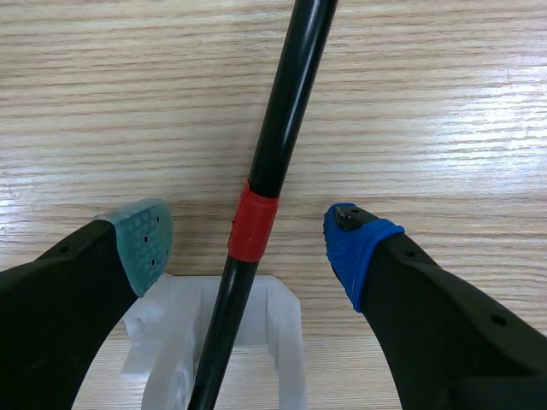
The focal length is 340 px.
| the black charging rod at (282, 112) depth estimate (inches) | 4.0 |
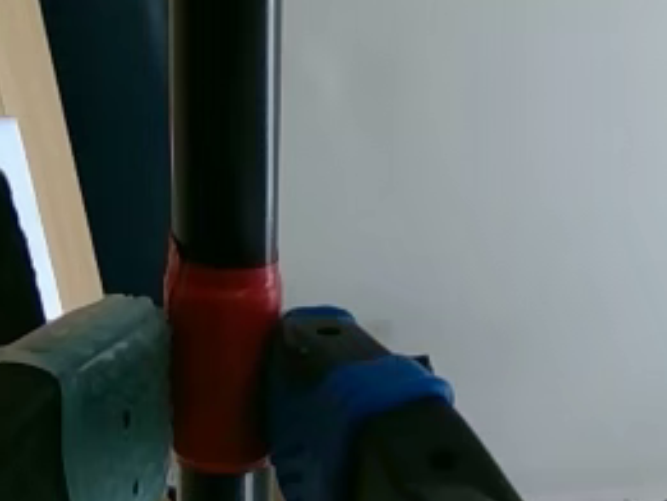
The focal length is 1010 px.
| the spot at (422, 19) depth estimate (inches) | 61.4 |
